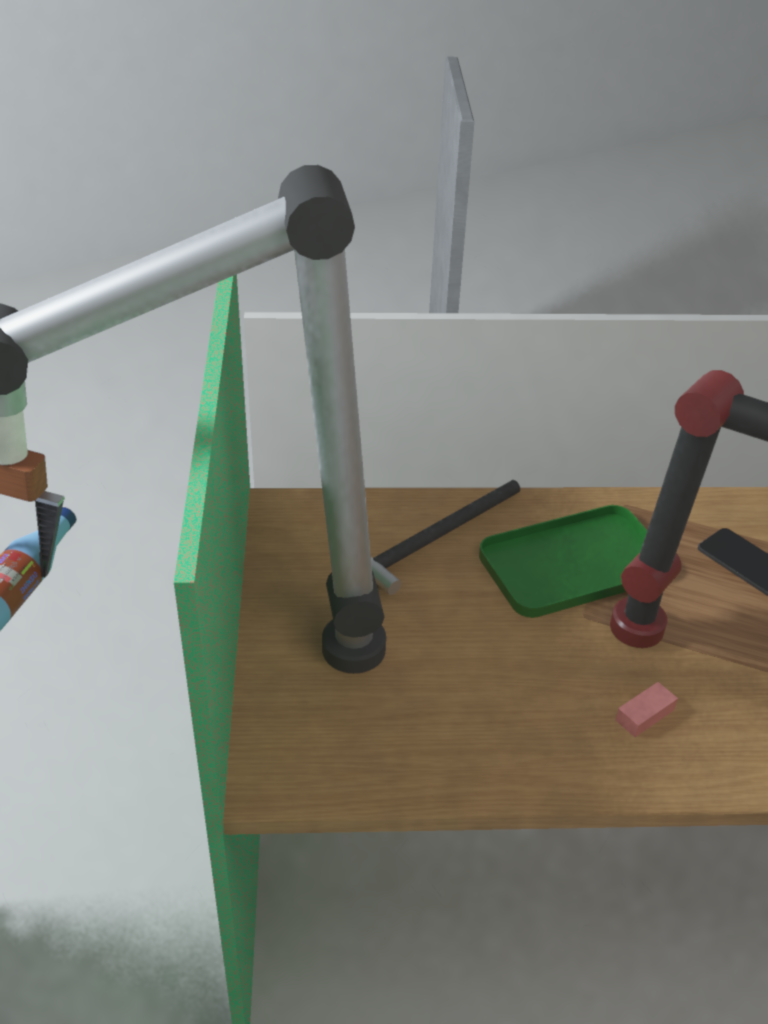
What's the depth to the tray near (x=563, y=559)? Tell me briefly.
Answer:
1.75 metres, roughly.
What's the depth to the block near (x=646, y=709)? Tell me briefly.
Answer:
1.50 metres, roughly.
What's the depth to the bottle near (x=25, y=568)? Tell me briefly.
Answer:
1.35 metres, roughly.
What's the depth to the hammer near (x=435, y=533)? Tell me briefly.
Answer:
1.76 metres, roughly.
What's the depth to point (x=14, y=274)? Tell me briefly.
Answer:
3.63 metres, roughly.
